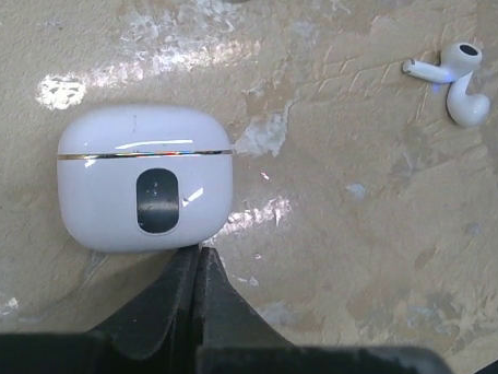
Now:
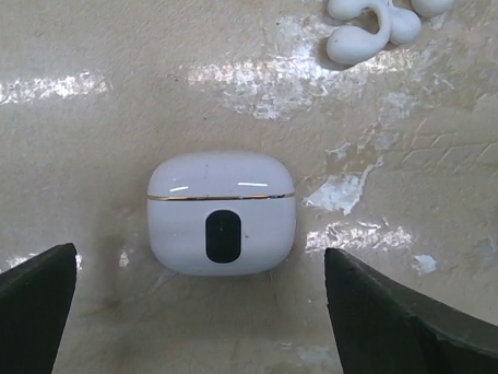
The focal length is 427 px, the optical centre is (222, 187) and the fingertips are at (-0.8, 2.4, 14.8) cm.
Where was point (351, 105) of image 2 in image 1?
[259, 39]
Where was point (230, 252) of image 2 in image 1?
[167, 218]
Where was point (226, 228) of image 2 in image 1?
[161, 190]
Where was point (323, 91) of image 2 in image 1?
[229, 26]
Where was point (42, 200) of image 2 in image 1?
out of view
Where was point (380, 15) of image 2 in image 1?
out of view
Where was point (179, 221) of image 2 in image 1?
[103, 184]
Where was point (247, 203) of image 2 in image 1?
[183, 160]
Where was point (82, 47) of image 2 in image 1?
out of view
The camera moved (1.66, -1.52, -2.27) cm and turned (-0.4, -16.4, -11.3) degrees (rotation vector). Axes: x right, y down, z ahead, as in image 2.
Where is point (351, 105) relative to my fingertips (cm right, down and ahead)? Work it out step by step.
Same point in image 1: (259, 39)
Lens distortion: small
Without the rotation = (259, 39) rotated by (0.4, 16.4, 11.3) degrees = (421, 47)
Parallax in x = 421 - 351 = 70 px
Pixels from centre = 421 - 222 = 199 px
Depth = (focal length * move right - pixels from centre * move ahead) / parallax = (427 * 1.66 - 199 * (-2.27)) / 70 = (708.82 - (-451.73)) / 70 = 1160.55 / 70 = 16.6 cm
Right of the camera = (x - centre x) * depth / focal length = (351 - 222) * 16.6 / 427 = 5.0 cm
Down from the camera = (y - centre y) * depth / focal length = (105 - 187) * 16.6 / 427 = -3.2 cm
From the fingertips = (right, down, depth) - fingertips = (5.0, -3.2, 16.6) - (-0.8, 2.4, 14.8) = (5.8, -5.6, 1.8) cm
Between the fingers? no
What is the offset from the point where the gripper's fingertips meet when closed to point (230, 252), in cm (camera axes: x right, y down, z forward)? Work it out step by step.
Same point in image 1: (167, 218)
Lens distortion: small
Without the rotation = (167, 218) rotated by (0.4, 16.4, 11.3) degrees = (285, 216)
Parallax in x = 285 - 230 = 55 px
Pixels from centre = 285 - 222 = 63 px
Depth = (focal length * move right - pixels from centre * move ahead) / parallax = (427 * 1.66 - 63 * (-2.27)) / 55 = (708.82 - (-143.01)) / 55 = 851.83 / 55 = 15.5 cm
Right of the camera = (x - centre x) * depth / focal length = (230 - 222) * 15.5 / 427 = 0.3 cm
Down from the camera = (y - centre y) * depth / focal length = (252 - 187) * 15.5 / 427 = 2.4 cm
From the fingertips = (right, down, depth) - fingertips = (0.3, 2.4, 15.5) - (-0.8, 2.4, 14.8) = (1.1, 0.0, 0.7) cm
Between the fingers? maybe
